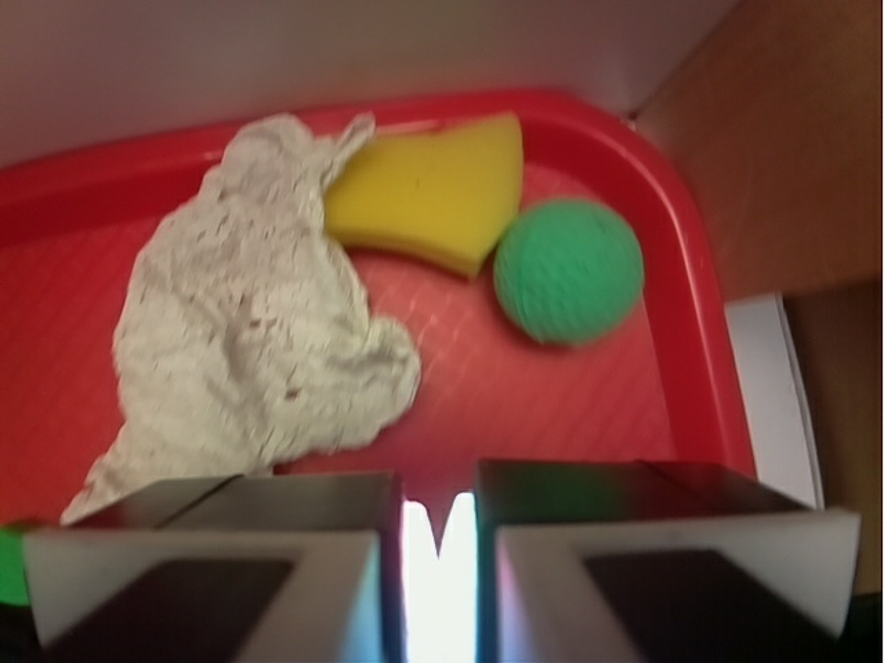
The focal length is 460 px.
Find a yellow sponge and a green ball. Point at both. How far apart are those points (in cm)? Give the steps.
Yellow sponge: at (434, 196), depth ≈ 13.1 cm
Green ball: at (569, 270), depth ≈ 12.2 cm
Offset in the image plane ≈ 4.3 cm
Depth offset = 13.1 − 12.2 = 0.9 cm
Distance = √(offset in the image plane² + depth offset²) = √(4.3² + 0.9²) = 4.4 cm
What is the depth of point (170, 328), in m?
0.117
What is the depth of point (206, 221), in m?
0.125
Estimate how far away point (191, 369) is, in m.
0.115
